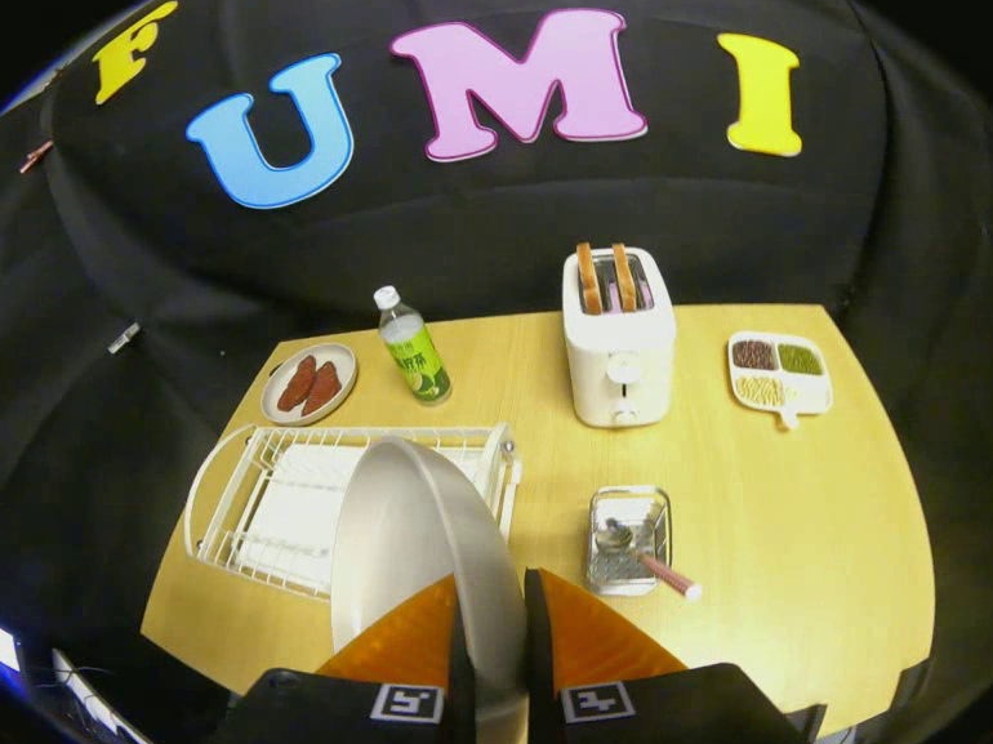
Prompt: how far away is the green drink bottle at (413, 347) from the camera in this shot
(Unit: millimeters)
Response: 518mm

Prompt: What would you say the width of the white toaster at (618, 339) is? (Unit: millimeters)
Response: 114mm

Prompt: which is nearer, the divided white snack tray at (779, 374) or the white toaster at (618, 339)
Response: the white toaster

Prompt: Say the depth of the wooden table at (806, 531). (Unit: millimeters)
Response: 351mm

